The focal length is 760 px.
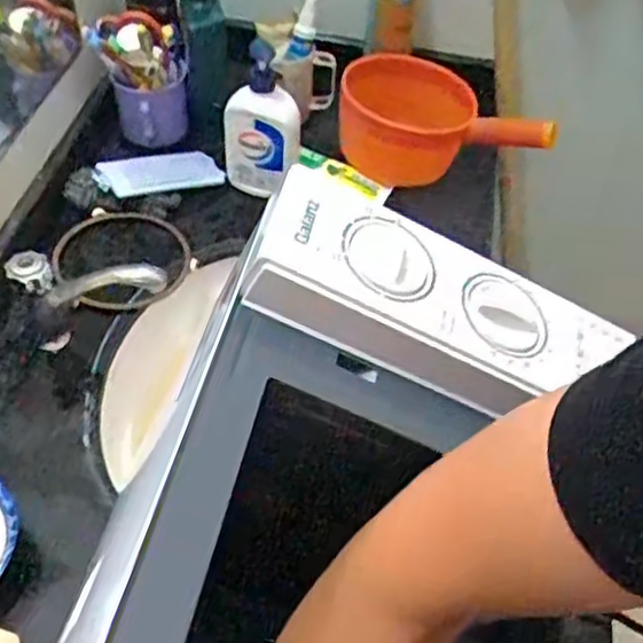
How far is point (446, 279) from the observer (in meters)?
0.41

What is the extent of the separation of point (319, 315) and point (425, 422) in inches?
3.60

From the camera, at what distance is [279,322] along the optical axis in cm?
40.0

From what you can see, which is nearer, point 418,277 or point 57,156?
point 418,277

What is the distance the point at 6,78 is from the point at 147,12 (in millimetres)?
195

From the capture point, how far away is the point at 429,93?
96.6 cm

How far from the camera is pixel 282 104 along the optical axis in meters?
0.85

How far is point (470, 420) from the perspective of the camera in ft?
1.39

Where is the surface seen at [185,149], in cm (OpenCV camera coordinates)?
(-17.1, -21.5, 96.1)

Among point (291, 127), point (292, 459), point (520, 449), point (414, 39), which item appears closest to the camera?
point (520, 449)

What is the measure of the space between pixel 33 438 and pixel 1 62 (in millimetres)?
482

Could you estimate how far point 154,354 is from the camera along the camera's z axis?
0.95 m

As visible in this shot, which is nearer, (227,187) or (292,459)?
(292,459)

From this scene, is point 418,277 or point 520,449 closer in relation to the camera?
point 520,449

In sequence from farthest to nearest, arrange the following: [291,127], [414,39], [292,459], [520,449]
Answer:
[414,39]
[291,127]
[292,459]
[520,449]

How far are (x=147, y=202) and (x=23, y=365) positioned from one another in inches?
9.72

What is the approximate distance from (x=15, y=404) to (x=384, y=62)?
57.8 cm

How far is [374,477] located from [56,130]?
849 mm

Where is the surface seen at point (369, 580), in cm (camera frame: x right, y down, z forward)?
(2.1, 11.1, 32.2)

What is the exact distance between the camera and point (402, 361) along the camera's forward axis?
40.7 cm

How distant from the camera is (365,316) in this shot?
39.0cm

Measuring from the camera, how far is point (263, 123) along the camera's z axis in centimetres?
86.5

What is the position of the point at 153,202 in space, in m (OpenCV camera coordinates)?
(-0.201, -0.142, 0.916)
